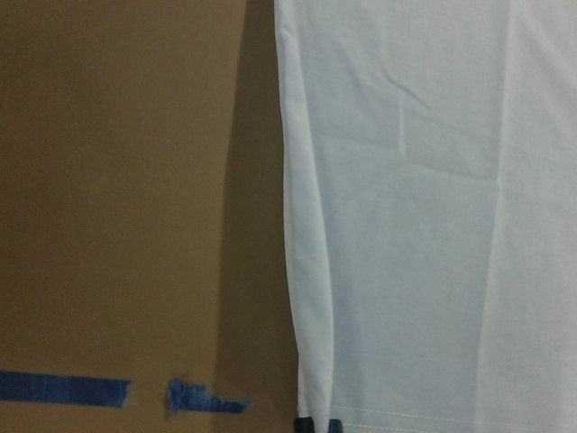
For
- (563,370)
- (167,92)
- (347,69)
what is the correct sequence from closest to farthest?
(167,92)
(347,69)
(563,370)

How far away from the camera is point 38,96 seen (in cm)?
16.1

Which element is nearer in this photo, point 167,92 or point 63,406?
point 63,406

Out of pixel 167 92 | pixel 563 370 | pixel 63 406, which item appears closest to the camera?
pixel 63 406

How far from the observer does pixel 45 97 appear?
162mm

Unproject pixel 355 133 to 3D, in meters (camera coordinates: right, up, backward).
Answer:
(0.032, 0.041, -0.200)

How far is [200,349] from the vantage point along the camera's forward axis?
0.170 metres

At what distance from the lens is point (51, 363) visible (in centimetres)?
15.4

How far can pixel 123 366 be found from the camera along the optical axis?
16.1cm

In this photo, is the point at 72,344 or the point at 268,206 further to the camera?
the point at 268,206

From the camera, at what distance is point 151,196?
6.70 inches

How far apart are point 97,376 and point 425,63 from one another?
0.207m

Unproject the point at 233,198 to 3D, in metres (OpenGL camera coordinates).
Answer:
(-0.024, 0.009, -0.180)

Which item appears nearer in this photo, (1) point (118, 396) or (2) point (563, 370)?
(1) point (118, 396)

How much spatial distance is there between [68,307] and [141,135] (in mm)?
72

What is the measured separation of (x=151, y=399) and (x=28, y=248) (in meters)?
0.074

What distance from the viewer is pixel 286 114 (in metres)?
0.190

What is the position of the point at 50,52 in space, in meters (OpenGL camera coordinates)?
(-0.093, 0.065, -0.164)

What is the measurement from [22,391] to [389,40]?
22.0cm

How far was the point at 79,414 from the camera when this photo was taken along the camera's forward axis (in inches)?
6.11

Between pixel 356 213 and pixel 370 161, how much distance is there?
26 millimetres

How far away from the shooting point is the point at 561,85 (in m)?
0.243

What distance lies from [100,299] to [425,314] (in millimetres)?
145
